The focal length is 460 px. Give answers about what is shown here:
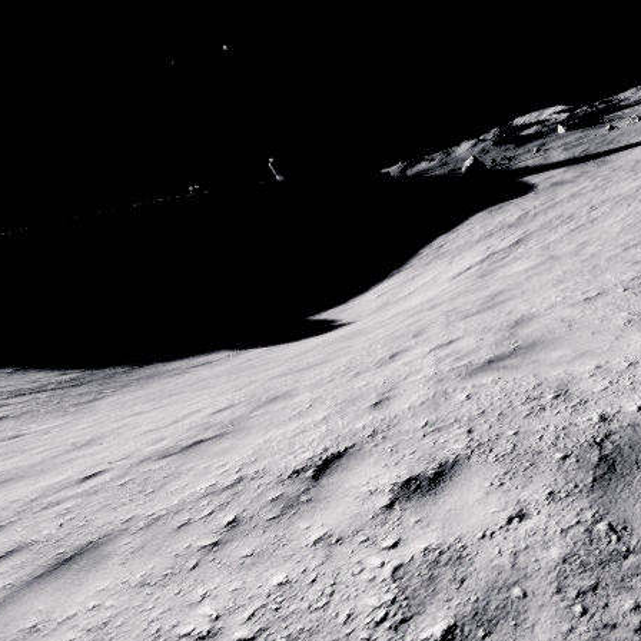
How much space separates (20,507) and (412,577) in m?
5.67

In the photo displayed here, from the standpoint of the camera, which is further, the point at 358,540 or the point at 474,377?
the point at 474,377

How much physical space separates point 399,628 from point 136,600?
5.97 ft

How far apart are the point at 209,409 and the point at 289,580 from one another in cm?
654

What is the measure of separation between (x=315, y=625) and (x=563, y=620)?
1099mm

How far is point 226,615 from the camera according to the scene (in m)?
2.48

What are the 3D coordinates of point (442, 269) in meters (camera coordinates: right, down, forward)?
(7.21, -2.93, 26.11)

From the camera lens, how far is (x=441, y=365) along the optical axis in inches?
224

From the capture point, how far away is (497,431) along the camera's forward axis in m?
3.38

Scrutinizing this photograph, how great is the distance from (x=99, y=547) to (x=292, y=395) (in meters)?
4.00

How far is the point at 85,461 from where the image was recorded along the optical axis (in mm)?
7684

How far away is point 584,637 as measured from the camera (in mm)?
1598

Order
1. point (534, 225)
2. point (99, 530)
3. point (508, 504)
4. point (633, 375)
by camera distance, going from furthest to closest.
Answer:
point (534, 225) > point (99, 530) > point (633, 375) > point (508, 504)

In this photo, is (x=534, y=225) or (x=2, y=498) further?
(x=534, y=225)

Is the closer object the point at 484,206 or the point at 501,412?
the point at 501,412

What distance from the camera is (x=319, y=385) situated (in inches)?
300

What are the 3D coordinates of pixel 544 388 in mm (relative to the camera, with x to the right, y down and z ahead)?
(1955, 594, 3820)

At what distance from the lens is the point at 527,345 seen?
5139mm

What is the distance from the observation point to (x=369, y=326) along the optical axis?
15563mm

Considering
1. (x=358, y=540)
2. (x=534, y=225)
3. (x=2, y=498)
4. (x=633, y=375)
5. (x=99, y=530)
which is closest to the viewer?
(x=358, y=540)

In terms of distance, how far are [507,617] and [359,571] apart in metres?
0.83

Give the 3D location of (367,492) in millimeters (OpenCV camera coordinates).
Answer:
(339, 1211, 3192)

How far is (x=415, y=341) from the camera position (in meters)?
8.37
